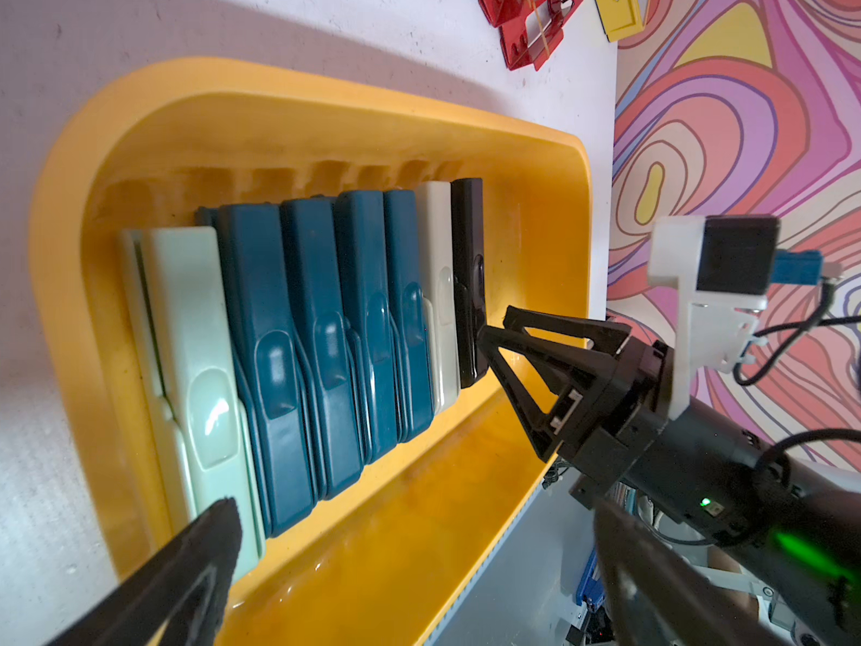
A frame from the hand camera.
gripper aim correction toward the yellow storage box seen at x=324, y=590 (centimeters; use signs: + is right and up): -5, -13
end effector to the yellow storage box seen at x=324, y=590 axial (centimeters): 5
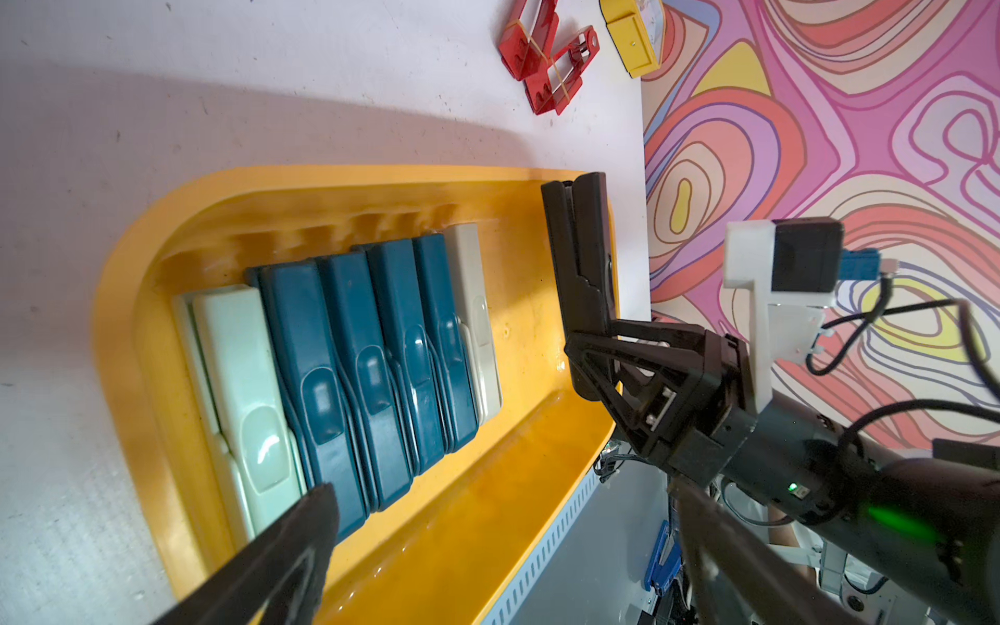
gripper aim correction toward the yellow storage box seen at x=435, y=554 (centimeters; use signs: + is right and up): -5, -16
end effector to the yellow storage box seen at x=435, y=554 axial (centimeters): 8
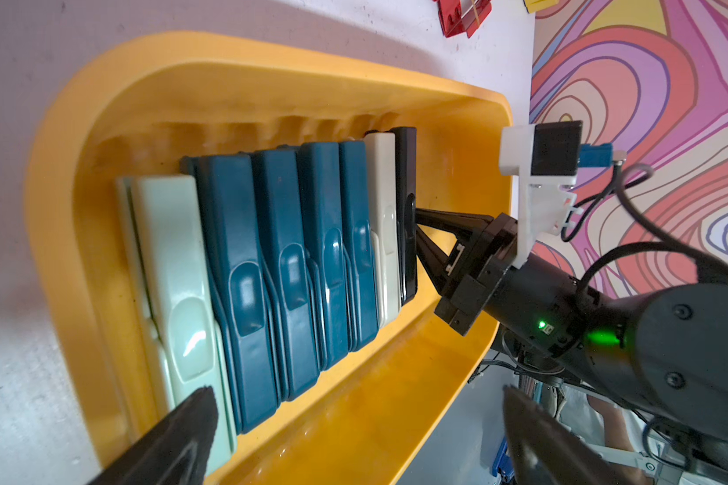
gripper aim correction toward the yellow storage box seen at x=331, y=437 (centimeters; positive means right and up): -2, -14
end effector to the yellow storage box seen at x=331, y=437 axial (centimeters): 7
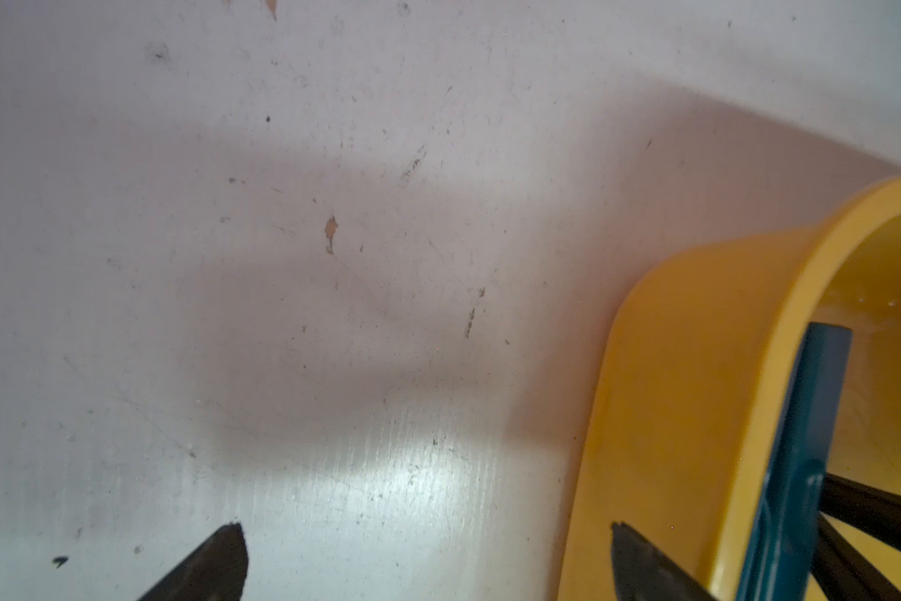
gripper aim correction toward the shallow yellow storage box seen at x=709, y=326 (centimeters; count right and up as positive): +7, +5
